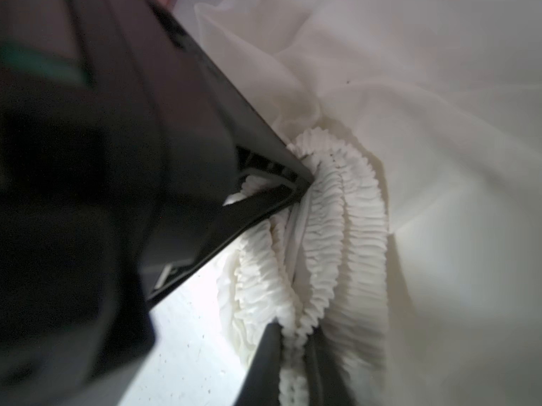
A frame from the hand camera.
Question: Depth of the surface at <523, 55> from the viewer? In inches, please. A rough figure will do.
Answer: About 4 inches.

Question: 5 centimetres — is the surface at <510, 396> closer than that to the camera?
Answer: nope

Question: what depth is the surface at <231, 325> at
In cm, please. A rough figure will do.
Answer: It's roughly 13 centimetres from the lens.

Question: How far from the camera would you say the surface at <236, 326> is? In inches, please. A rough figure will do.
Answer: The depth is 5 inches.

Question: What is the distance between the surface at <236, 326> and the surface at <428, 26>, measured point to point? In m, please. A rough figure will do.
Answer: It comes to 0.17 metres.

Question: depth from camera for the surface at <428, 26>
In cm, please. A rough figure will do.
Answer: It's 11 centimetres away.

